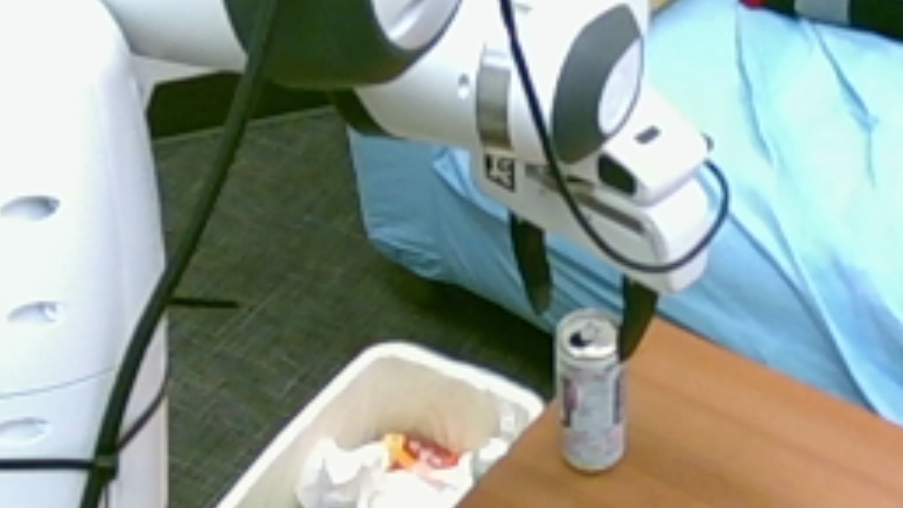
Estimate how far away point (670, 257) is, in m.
0.92
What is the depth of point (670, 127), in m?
0.92
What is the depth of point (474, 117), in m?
0.80
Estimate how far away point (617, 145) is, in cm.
89.7
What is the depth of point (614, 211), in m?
0.95
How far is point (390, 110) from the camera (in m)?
0.81
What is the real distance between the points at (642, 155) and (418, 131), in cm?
15.4
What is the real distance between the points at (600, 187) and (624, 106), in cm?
9.8
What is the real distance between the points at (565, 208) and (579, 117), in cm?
19.3
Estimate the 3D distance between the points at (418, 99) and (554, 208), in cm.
20.2
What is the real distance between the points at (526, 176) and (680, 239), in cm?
13.7
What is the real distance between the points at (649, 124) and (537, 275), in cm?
18.8
